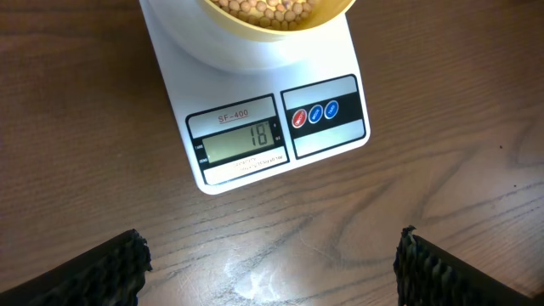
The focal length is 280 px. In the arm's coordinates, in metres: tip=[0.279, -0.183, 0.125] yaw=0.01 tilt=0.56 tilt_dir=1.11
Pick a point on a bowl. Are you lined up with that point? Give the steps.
Bowl: pixel (248, 30)
Spot straight below the gripper: (228, 200)
Gap right in the picture ≈ 0.000 m
Gap up in the picture ≈ 0.102 m
Picture right, in the arm's axes = (cos(yaw), sin(yaw)) = (cos(0.01), sin(0.01)) = (1.000, 0.010)
Picture up, in the arm's axes = (-sin(yaw), cos(yaw)) = (-0.010, 1.000)
Move = gap right * picture right + gap up * picture up = 0.000 * (1.000, 0.010) + 0.102 * (-0.010, 1.000) = (-0.001, 0.102) m
Target = tip + move = (0.279, -0.183) + (-0.001, 0.102) = (0.278, -0.081) m
Distance to move = sqrt((-0.001)^2 + 0.102^2) = 0.102 m
Lined up (within 0.02 m)? 0.102 >= 0.02, so no
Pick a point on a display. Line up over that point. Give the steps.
Display: pixel (250, 138)
Spot straight below the gripper: (228, 200)
Gap right in the picture ≈ 0.013 m
Gap up in the picture ≈ 0.049 m
Picture right, in the arm's axes = (cos(yaw), sin(yaw)) = (cos(0.01), sin(0.01)) = (1.000, 0.010)
Picture up, in the arm's axes = (-sin(yaw), cos(yaw)) = (-0.010, 1.000)
Move = gap right * picture right + gap up * picture up = 0.013 * (1.000, 0.010) + 0.049 * (-0.010, 1.000) = (0.013, 0.049) m
Target = tip + move = (0.279, -0.183) + (0.013, 0.049) = (0.292, -0.134) m
Distance to move = sqrt(0.013^2 + 0.049^2) = 0.051 m
Lined up before the move (within 0.02 m)? 0.051 >= 0.02, so no
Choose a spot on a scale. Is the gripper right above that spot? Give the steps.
Scale: pixel (267, 97)
Spot straight below the gripper: (228, 200)
Gap right in the picture ≈ 0.026 m
Gap up in the picture ≈ 0.080 m
Picture right, in the arm's axes = (cos(yaw), sin(yaw)) = (cos(0.01), sin(0.01)) = (1.000, 0.010)
Picture up, in the arm's axes = (-sin(yaw), cos(yaw)) = (-0.010, 1.000)
Move = gap right * picture right + gap up * picture up = 0.026 * (1.000, 0.010) + 0.080 * (-0.010, 1.000) = (0.025, 0.080) m
Target = tip + move = (0.279, -0.183) + (0.025, 0.080) = (0.304, -0.103) m
Distance to move = sqrt(0.025^2 + 0.080^2) = 0.084 m
Lined up (within 0.02 m)? 0.084 >= 0.02, so no
